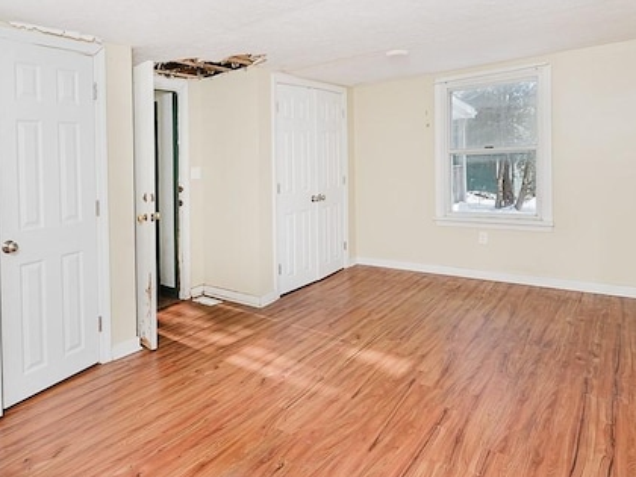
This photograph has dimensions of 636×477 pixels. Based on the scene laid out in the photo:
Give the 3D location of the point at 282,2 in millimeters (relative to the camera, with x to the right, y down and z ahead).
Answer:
(-203, -1270, 2897)

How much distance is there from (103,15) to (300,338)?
2.46 meters

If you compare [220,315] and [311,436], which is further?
[220,315]

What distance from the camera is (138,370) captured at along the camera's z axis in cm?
319

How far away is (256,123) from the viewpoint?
4.83 metres

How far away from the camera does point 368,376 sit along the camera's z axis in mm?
3140

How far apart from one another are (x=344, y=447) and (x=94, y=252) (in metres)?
1.97

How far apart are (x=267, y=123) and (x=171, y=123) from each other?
1.03m

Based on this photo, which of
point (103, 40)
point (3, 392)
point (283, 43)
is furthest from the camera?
point (283, 43)

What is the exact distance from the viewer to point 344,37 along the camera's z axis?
150 inches

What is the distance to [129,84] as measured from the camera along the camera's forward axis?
11.2ft

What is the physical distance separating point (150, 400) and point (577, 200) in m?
4.33

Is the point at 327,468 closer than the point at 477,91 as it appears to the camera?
Yes

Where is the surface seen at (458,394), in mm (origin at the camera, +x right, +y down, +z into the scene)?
(759, 859, 2903)

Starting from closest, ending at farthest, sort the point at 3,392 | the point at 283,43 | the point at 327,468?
the point at 327,468, the point at 3,392, the point at 283,43

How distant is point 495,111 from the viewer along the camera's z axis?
5690 millimetres

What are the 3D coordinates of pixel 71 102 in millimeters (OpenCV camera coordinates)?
(-1446, -799, 2981)

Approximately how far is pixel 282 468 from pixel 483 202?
4.40 meters

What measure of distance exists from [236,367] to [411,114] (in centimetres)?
396

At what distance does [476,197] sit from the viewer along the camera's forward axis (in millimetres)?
5906

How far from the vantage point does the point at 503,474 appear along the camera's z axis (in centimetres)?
213

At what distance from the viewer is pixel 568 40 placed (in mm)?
4573

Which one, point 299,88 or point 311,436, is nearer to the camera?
point 311,436
